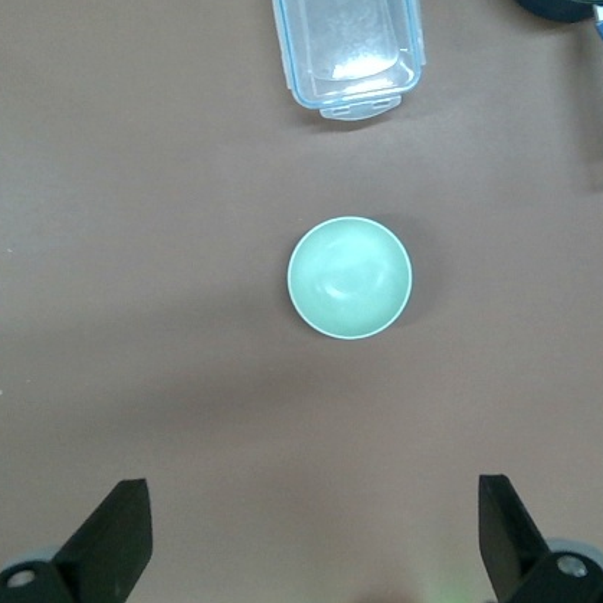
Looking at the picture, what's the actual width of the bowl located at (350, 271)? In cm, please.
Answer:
About 13.9 cm, judging by the image.
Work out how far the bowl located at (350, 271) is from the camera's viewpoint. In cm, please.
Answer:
It's roughly 64.5 cm from the lens.
